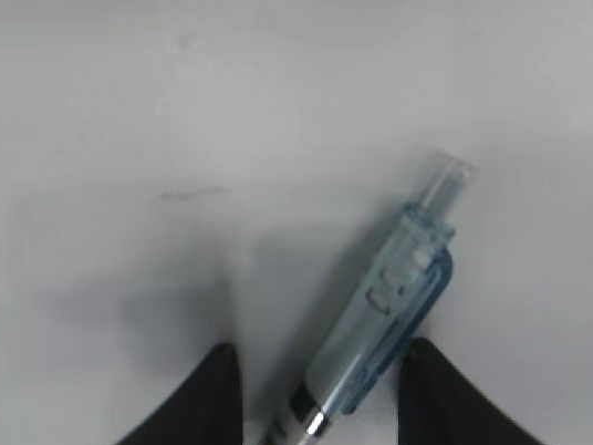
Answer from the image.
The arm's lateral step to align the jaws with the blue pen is 1.2cm to the right.
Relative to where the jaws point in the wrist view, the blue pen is 1.6cm up.
